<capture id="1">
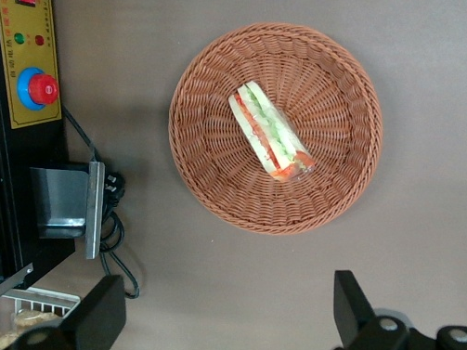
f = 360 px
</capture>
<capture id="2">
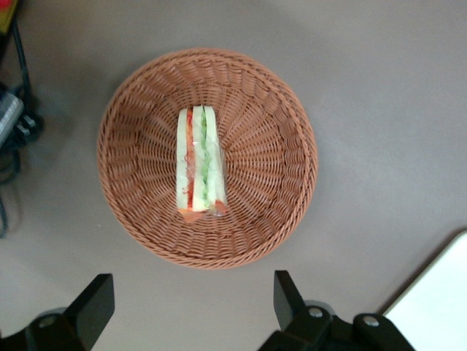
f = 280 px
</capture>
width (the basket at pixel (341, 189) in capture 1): 29.0 centimetres
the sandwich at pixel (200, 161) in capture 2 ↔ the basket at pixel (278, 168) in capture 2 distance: 12.6 centimetres
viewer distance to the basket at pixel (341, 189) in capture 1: 51.4 centimetres
